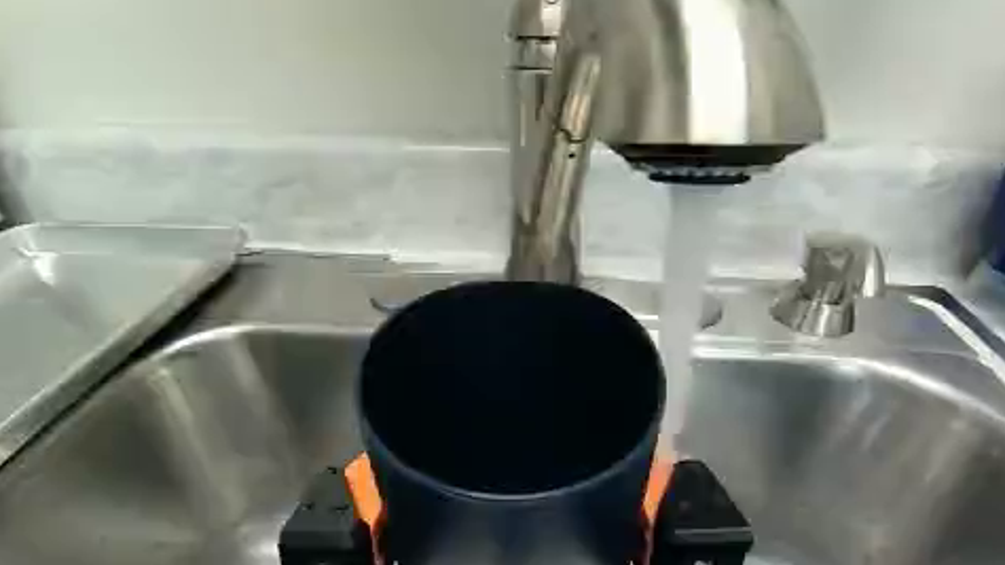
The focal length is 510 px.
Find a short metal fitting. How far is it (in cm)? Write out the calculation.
Location: (832, 286)
Endpoints: (809, 335), (858, 238)
Span in the image = √((858 - 809)² + (335 - 238)²) = 109 px
Physical span ≈ 6.9 cm
Depth = focal length × physical span / span in the image = 510 × 6.9 / 109 = 32.3 cm
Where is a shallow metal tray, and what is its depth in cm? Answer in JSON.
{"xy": [13, 362], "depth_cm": 32.7}
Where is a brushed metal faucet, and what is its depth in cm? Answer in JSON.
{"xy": [701, 49], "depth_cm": 11.2}
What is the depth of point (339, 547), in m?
0.124
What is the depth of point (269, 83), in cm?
41.1
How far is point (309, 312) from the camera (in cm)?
38.1
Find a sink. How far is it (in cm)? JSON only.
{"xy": [934, 532], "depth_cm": 31.7}
